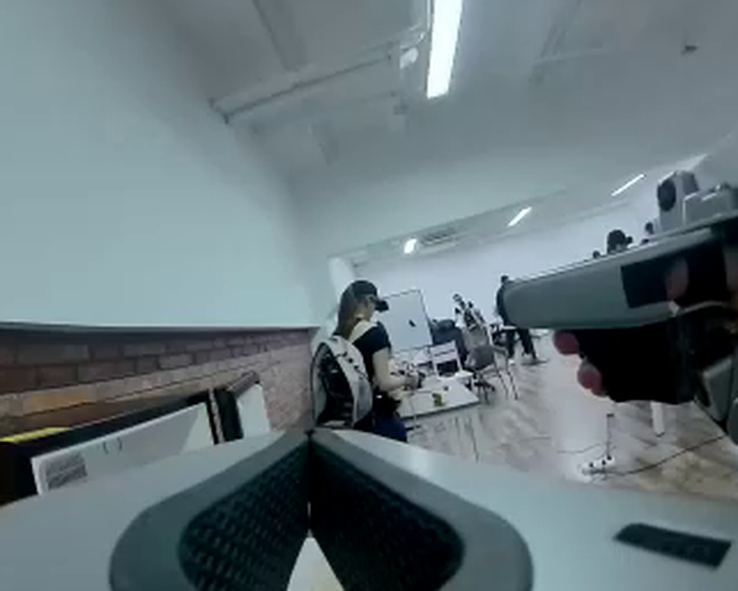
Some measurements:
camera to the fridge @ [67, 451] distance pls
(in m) ~0.298 m.
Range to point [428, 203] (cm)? ~343.2 cm.
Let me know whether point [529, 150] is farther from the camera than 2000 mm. Yes.
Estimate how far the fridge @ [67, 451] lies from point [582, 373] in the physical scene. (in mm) ~498 mm.
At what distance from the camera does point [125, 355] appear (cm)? ~90.8 cm.
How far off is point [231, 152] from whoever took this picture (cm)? ~187.8 cm.
